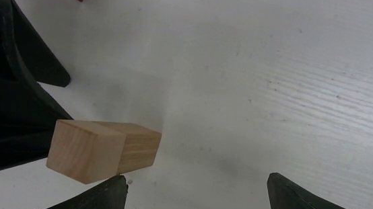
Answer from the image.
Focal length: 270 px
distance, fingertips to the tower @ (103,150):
5.7cm
